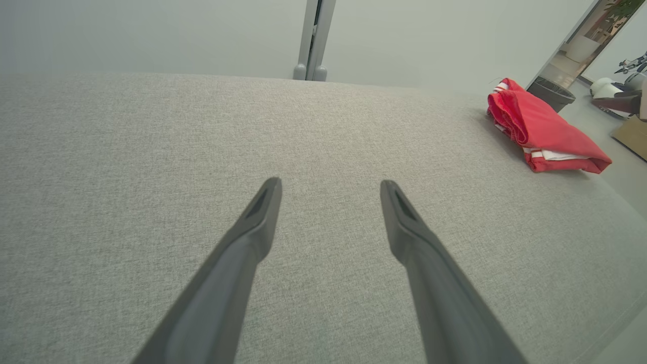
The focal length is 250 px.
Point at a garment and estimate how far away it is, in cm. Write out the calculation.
Pixel: (543, 129)
Opposite edges: (488, 95), (581, 170)
Span in pixels = √((581 - 488)² + (170 - 95)²) = 119 px
Real span ≈ 20.0 cm
Distance = focal length · real span / span in pixels = 250 · 20.0 / 119 = 42.0 cm
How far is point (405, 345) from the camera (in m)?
0.183
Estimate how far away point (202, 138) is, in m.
0.263
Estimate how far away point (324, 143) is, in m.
0.304
